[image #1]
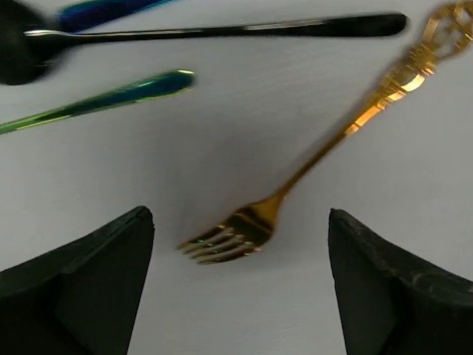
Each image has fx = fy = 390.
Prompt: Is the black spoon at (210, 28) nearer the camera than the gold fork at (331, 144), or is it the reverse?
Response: The black spoon

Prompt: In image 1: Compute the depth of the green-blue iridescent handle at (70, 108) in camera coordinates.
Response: 19.5cm

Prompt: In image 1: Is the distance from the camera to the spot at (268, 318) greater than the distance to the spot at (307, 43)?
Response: Yes

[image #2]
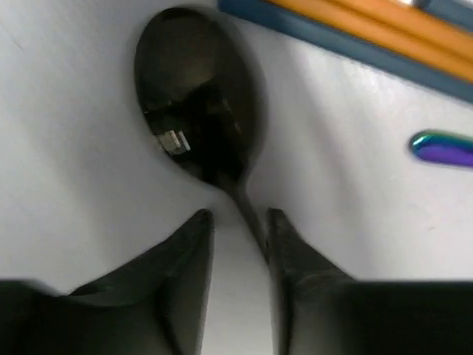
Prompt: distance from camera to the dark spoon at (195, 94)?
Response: 11.8cm

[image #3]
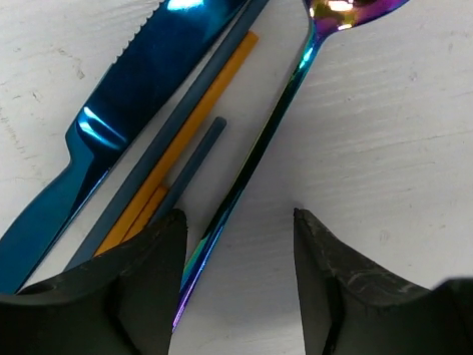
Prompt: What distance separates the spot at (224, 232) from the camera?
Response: 15.6cm

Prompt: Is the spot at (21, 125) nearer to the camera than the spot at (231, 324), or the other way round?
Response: The spot at (21, 125)

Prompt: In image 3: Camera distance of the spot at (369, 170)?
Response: 14.4cm

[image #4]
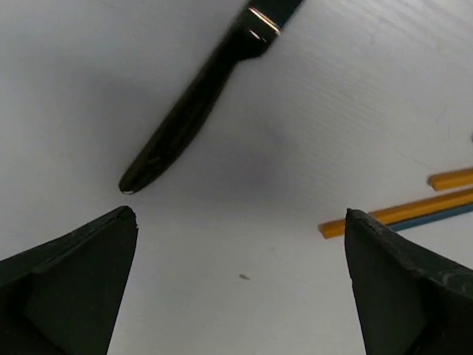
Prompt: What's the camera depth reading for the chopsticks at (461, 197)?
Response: 20.5cm

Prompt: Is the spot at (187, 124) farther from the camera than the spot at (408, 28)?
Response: Yes

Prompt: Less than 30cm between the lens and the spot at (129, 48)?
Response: Yes

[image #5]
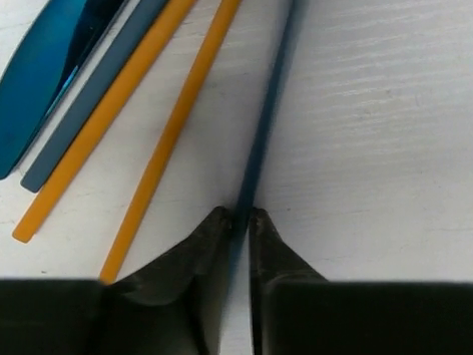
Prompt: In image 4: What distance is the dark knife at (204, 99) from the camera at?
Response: 18.5cm

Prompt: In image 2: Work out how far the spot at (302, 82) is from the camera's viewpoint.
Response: 12.4cm

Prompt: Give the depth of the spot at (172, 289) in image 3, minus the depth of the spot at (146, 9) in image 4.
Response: -4.3cm

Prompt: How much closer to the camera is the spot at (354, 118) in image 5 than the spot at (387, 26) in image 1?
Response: 5.6cm

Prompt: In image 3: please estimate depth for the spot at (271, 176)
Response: 14.5cm

